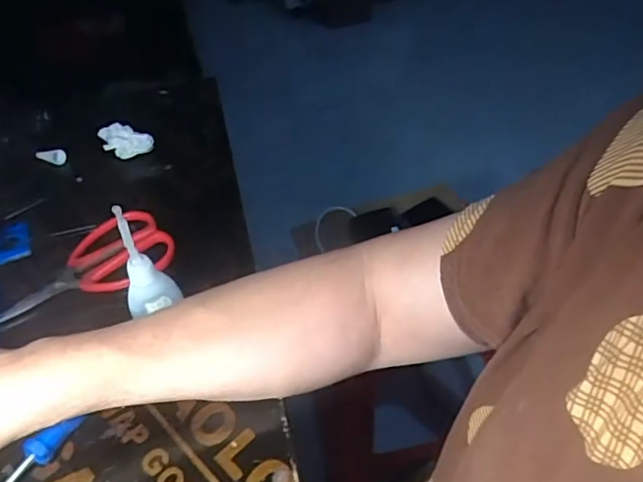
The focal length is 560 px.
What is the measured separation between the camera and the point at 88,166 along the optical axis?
555 mm

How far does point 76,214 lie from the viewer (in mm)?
496

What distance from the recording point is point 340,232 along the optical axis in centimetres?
88.9

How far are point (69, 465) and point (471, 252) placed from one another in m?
0.269

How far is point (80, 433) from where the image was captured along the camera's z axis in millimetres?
351

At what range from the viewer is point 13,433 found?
0.303 m

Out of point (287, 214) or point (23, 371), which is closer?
point (23, 371)

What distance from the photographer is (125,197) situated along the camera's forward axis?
20.10 inches

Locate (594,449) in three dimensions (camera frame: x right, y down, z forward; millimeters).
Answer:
(110, 84, 223)

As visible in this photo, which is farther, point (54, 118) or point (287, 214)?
point (287, 214)

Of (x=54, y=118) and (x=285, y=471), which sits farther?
(x=54, y=118)

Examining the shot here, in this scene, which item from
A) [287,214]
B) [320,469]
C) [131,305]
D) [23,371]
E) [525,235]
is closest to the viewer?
[525,235]

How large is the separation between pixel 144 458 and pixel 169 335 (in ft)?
0.255

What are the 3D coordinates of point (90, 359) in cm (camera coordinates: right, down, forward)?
(-13.0, 6.7, 31.4)

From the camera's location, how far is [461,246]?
1.006 feet

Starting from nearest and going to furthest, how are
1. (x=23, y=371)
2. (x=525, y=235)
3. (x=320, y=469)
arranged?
(x=525, y=235) → (x=23, y=371) → (x=320, y=469)

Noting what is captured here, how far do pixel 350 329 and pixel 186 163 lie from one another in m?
0.286

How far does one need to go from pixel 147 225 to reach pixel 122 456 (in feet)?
0.664

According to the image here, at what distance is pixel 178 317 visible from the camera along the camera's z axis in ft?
1.095

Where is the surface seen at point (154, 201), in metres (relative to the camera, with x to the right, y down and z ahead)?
(-0.151, -0.036, 0.503)

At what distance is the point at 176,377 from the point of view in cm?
32.4

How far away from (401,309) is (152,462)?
175 millimetres

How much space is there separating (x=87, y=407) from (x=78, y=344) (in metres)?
0.036
